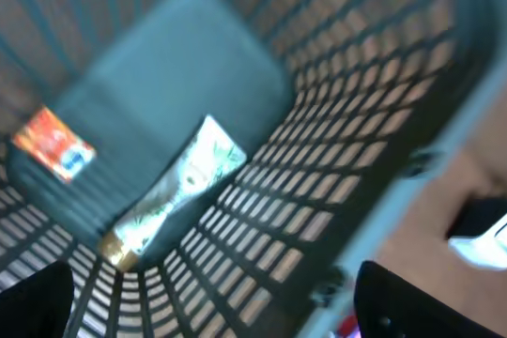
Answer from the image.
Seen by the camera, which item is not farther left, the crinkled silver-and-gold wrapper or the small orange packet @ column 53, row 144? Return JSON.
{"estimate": "the crinkled silver-and-gold wrapper"}
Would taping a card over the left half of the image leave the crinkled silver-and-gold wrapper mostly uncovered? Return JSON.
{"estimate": "no"}
